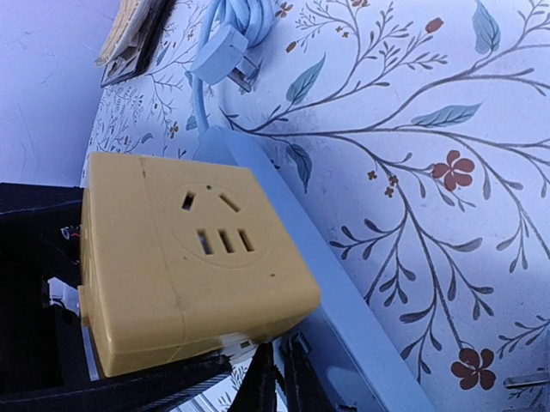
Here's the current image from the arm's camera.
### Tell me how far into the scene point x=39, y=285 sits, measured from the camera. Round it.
~4 inches

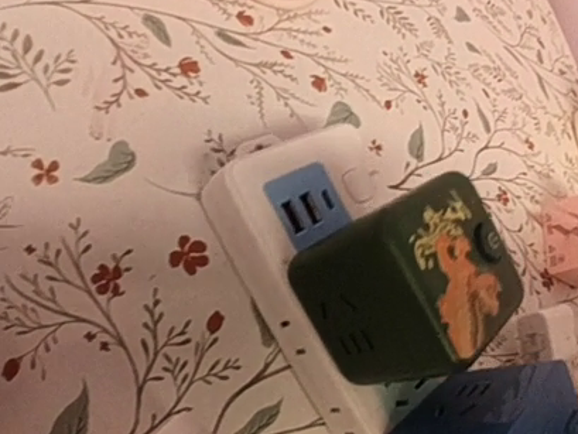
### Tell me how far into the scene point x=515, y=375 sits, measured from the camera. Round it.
~7 inches

